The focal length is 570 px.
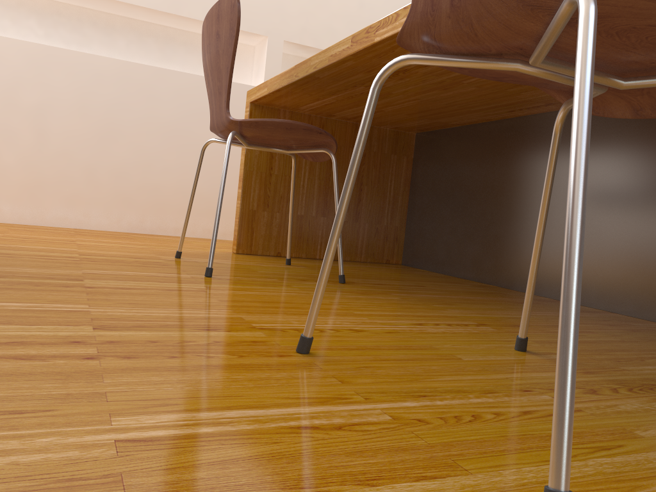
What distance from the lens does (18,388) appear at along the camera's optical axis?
49 cm

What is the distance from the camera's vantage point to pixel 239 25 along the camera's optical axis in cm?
136

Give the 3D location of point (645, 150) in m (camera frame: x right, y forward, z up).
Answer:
(0.80, 1.43, 0.24)

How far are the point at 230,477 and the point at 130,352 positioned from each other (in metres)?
0.32

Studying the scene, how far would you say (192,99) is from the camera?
9.07 feet

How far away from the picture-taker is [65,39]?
271 centimetres

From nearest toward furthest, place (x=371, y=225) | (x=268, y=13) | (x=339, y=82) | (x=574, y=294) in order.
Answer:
(x=574, y=294), (x=339, y=82), (x=371, y=225), (x=268, y=13)

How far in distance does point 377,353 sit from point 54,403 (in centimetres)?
41

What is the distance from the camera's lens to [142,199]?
8.89 ft

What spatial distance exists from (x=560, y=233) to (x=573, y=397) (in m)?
1.41

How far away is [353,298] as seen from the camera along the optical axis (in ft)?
4.09

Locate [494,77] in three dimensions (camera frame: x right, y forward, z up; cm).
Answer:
(20, 68, 20)

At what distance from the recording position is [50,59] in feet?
8.19

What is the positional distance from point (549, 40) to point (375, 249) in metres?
1.86

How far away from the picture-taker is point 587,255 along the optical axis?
1.56 m

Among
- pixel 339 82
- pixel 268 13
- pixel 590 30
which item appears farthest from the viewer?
pixel 268 13

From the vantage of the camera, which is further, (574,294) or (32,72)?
(32,72)

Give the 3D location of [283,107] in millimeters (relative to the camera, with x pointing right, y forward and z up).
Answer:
(-165, 2100, 513)

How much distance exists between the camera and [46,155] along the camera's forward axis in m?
2.52

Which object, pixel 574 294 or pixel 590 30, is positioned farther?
pixel 590 30

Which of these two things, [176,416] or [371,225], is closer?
[176,416]

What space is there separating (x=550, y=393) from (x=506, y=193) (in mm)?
1313

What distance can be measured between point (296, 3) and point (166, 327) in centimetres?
256
